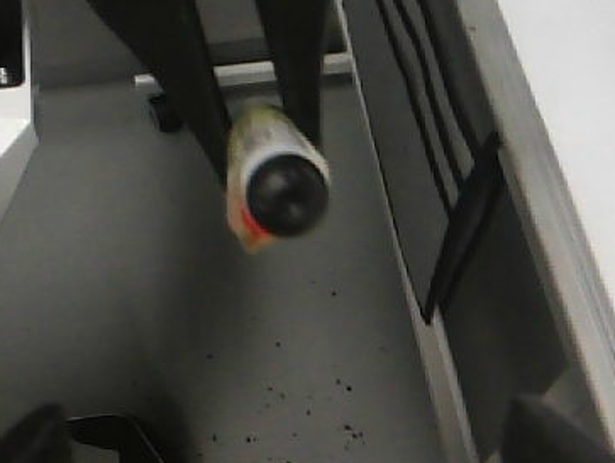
**Is pixel (231,262) at less than 54 cm from the camera? (Y/N)**
N

**Is pixel (192,451) at less than 68 cm from the camera? (Y/N)**
N

**Is pixel (568,107) at less than 56 cm from the camera? (Y/N)**
Y

